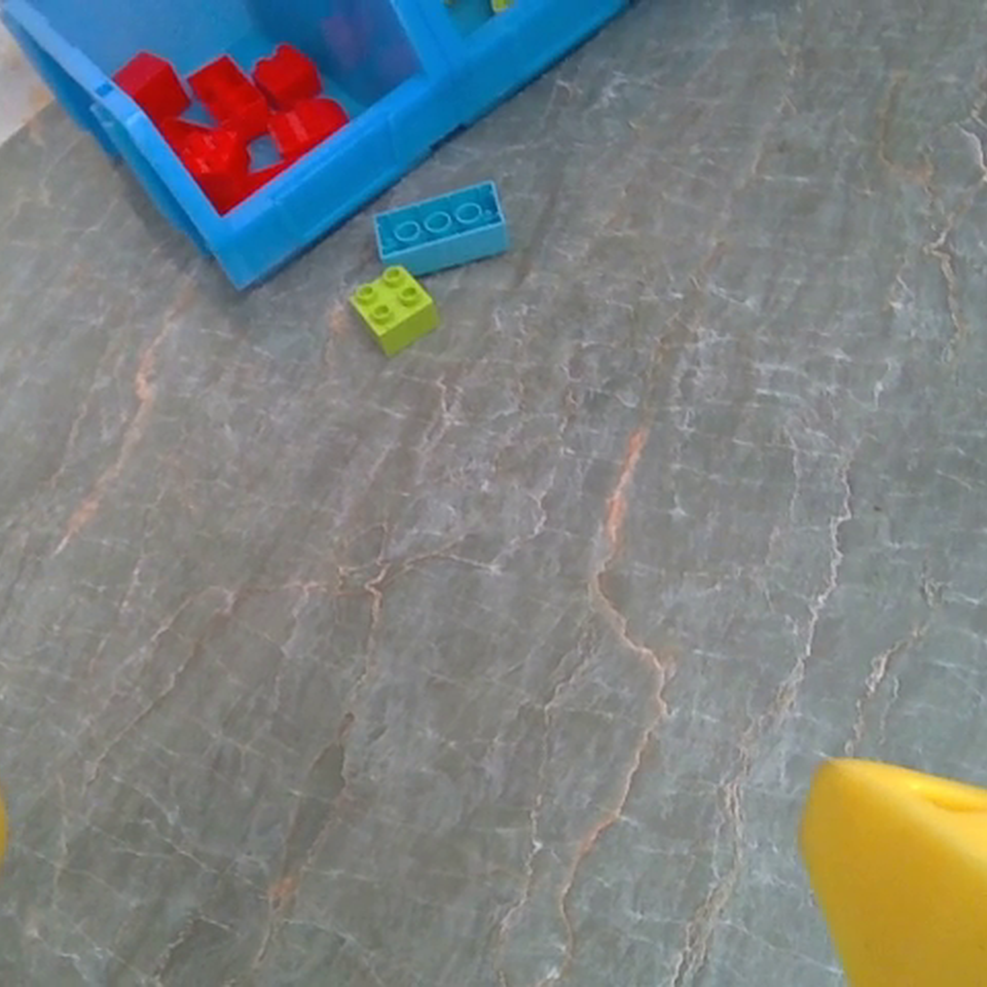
which direction should the robot hand go, and how much, to face the light blue lego near column 447, row 231 straight on
Use metres.
Answer:
Right 0.023 m, up 0.015 m.
Compute the depth of the light blue lego near column 447, row 231 in camera coordinates. Use metres.
Answer:
0.407 m.
